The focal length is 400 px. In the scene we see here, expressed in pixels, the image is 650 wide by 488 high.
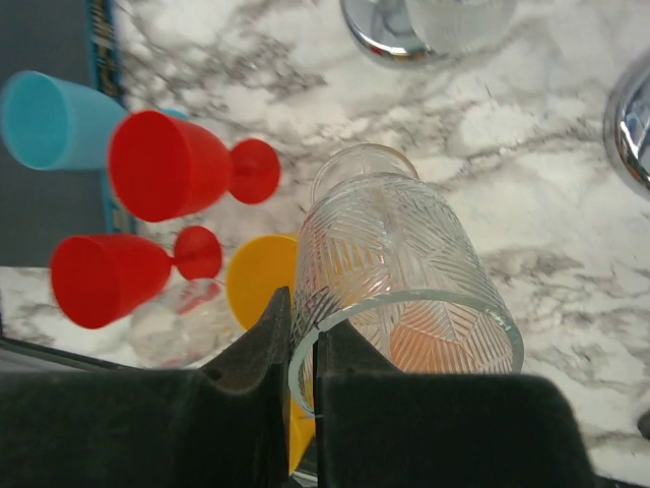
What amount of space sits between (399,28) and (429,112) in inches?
3.21

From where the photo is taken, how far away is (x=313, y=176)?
1.441 ft

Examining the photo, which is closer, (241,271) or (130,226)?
(241,271)

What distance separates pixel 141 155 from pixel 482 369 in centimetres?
29.0

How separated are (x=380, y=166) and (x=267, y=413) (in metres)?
0.147

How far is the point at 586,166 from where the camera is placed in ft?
1.166

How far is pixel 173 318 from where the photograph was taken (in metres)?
0.428

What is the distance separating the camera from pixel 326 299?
11.1cm

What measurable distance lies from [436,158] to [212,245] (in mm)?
281

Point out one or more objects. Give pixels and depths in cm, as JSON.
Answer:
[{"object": "table", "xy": [569, 234], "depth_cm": 36.8}]

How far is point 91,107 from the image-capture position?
1.134ft

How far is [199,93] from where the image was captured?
469 mm

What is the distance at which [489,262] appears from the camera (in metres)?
0.395

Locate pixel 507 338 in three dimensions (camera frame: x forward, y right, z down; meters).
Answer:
(0.117, 0.053, 0.027)

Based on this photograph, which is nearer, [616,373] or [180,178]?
[180,178]

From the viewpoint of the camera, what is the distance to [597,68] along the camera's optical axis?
34.2 cm

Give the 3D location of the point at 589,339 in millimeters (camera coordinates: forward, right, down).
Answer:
(375, 249, 88)

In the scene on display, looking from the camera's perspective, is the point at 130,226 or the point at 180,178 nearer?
the point at 180,178
